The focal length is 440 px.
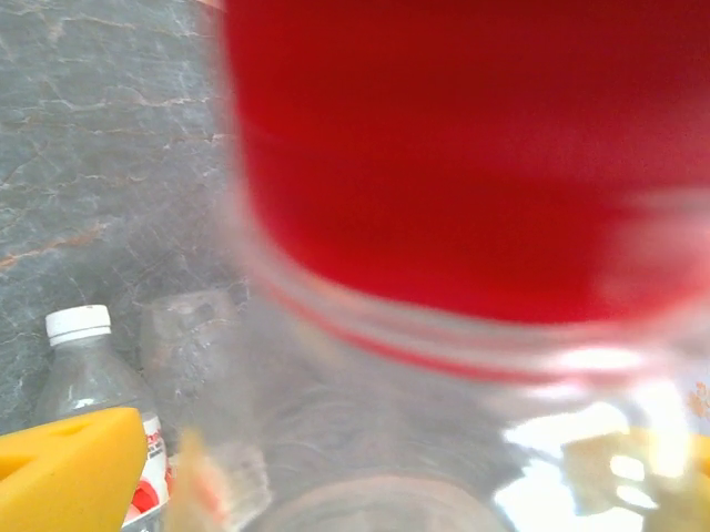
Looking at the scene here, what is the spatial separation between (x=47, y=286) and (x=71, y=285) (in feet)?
0.04

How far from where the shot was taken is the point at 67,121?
316mm

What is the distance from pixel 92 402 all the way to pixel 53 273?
0.337 ft

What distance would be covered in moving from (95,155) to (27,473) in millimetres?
317

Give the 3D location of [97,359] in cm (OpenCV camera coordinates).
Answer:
(-14.6, 5.4, 25.0)

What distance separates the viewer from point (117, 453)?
84 mm

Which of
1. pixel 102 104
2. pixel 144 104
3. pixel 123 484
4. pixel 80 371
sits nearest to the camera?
pixel 123 484

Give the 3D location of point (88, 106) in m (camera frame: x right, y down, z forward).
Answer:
(-0.199, -0.122, 0.329)

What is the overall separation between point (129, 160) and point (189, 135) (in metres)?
0.06

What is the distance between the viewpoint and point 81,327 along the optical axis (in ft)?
0.81

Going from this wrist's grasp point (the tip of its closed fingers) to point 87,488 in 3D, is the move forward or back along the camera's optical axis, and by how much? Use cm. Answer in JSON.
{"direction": "back", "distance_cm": 1.9}

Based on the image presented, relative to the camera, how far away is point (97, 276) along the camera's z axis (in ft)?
0.99

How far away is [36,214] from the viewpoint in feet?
0.94

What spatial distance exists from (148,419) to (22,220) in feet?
0.51

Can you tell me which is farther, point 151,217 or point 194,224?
point 194,224

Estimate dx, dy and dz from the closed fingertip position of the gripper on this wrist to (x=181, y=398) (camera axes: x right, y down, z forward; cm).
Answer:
(-12.6, 6.3, 22.8)

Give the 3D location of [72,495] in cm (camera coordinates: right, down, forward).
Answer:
(-4.5, 3.8, 7.1)

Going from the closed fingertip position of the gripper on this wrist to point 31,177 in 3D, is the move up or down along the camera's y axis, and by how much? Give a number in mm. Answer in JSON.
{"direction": "up", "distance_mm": 95}

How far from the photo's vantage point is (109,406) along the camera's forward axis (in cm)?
23.7

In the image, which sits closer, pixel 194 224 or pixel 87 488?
pixel 87 488

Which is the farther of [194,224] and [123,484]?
[194,224]

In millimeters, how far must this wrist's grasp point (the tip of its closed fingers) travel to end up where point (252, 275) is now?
314

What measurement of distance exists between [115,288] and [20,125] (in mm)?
127

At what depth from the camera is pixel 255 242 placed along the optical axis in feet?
1.27

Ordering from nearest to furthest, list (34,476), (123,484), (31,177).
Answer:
(34,476)
(123,484)
(31,177)

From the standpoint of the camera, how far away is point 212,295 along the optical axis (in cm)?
36.0

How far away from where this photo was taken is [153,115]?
0.37 meters
